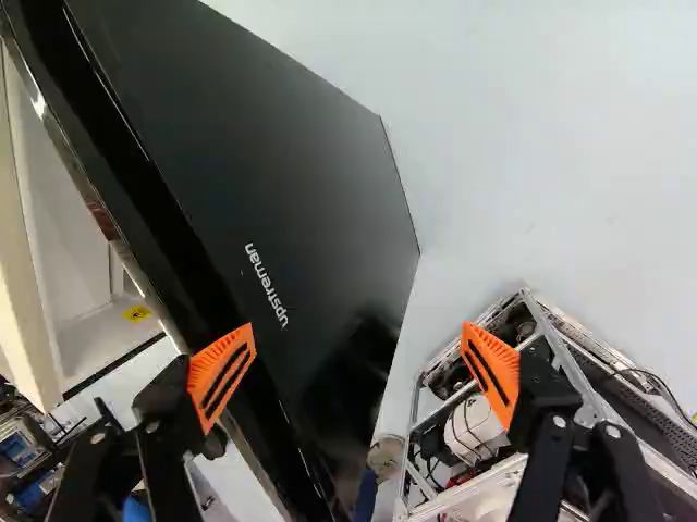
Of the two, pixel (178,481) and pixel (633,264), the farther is pixel (633,264).
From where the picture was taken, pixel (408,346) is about 41.8 inches away.
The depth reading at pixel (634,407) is 23.2 inches.
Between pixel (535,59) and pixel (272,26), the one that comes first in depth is pixel (535,59).
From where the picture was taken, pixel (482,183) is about 30.4 inches away.
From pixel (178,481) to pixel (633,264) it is 42.3 inches.
